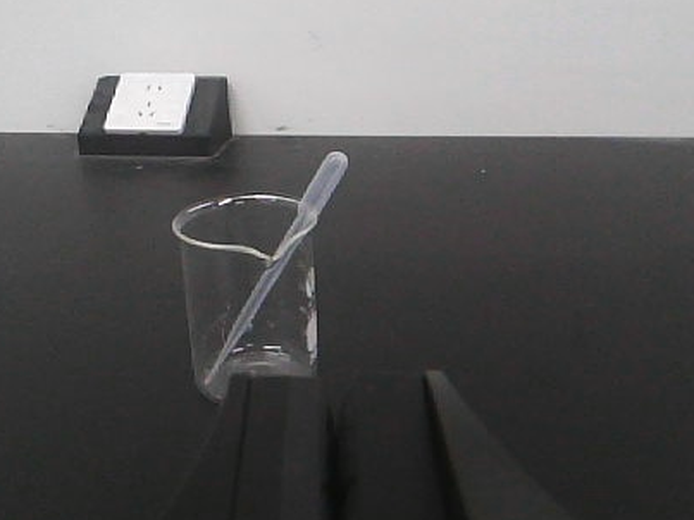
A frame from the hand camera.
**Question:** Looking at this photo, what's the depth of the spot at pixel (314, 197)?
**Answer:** 43.3 cm

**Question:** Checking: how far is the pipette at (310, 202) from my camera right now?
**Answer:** 43.4 cm

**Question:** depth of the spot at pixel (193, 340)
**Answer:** 44.7 cm

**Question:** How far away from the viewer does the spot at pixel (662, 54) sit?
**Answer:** 87.5 cm

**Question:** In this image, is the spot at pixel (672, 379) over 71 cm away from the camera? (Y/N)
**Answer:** N

